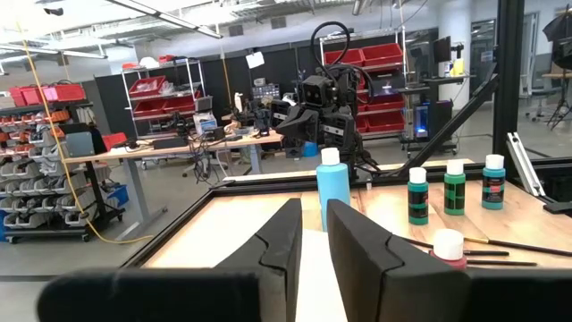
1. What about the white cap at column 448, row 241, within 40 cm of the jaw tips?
yes
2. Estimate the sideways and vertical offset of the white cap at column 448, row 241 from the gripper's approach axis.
right 15.7 cm, down 12.4 cm
